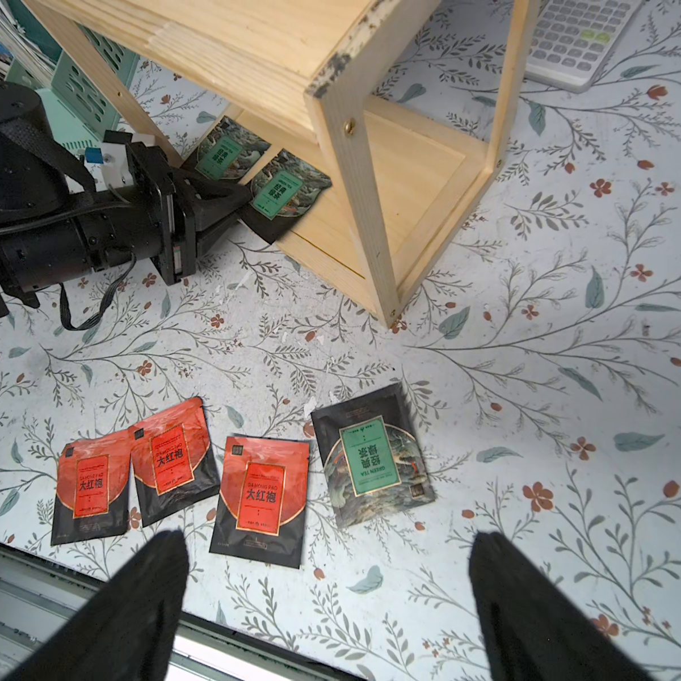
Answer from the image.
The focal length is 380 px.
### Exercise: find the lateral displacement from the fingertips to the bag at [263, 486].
Looks like 6.0 centimetres to the left.

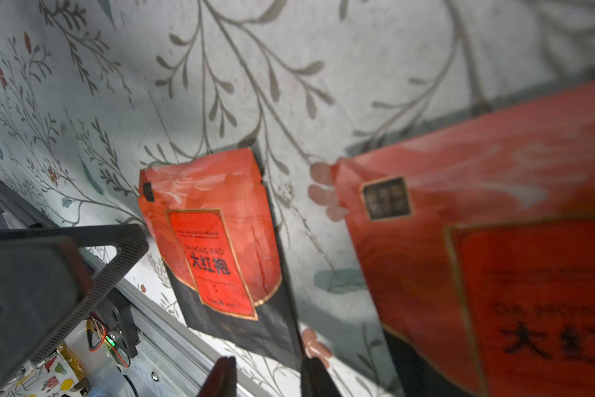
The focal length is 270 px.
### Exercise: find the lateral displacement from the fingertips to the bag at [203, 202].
Looks like 2.8 centimetres to the left.

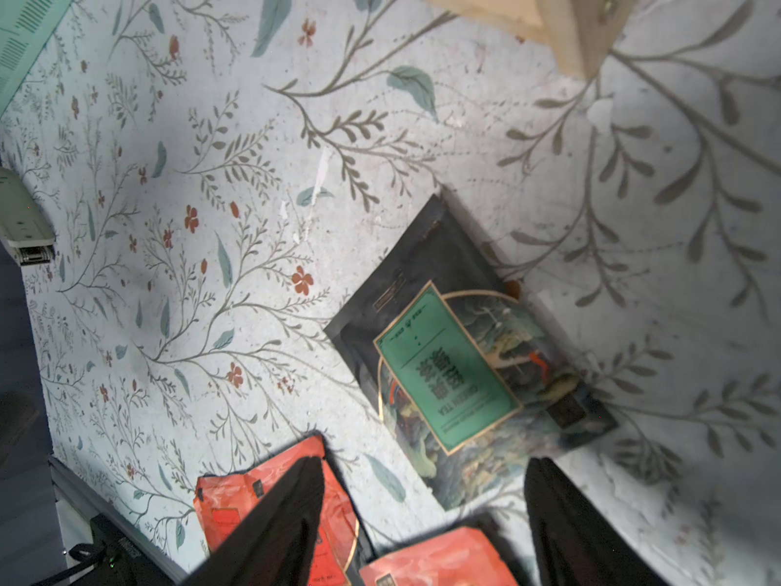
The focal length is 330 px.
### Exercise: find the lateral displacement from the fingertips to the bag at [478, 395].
Looks like 1.7 centimetres to the right.

